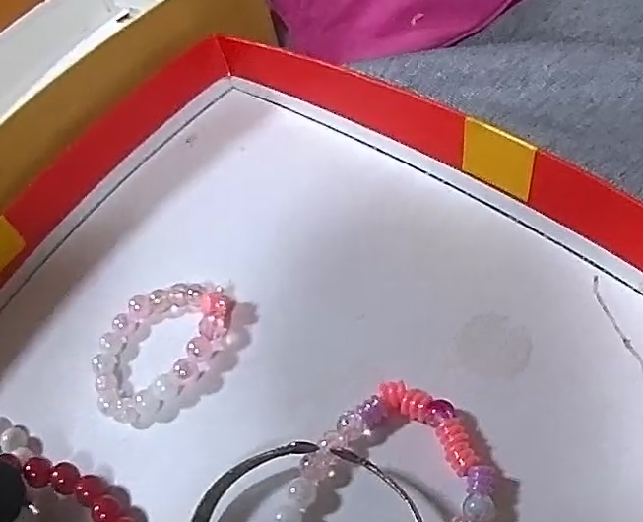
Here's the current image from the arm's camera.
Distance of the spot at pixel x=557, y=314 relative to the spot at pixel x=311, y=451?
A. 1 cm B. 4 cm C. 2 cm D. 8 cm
D.
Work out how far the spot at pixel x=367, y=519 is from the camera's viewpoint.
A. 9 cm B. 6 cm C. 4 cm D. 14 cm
D.
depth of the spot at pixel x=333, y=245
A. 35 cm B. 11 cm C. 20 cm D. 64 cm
C.
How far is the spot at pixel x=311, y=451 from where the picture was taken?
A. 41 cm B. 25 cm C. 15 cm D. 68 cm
C.
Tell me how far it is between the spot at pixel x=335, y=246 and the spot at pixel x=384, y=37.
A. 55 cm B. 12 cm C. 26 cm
B.
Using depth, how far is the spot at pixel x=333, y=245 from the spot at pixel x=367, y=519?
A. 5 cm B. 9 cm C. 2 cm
B.
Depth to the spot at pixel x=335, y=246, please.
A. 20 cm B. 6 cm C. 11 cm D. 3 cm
A.
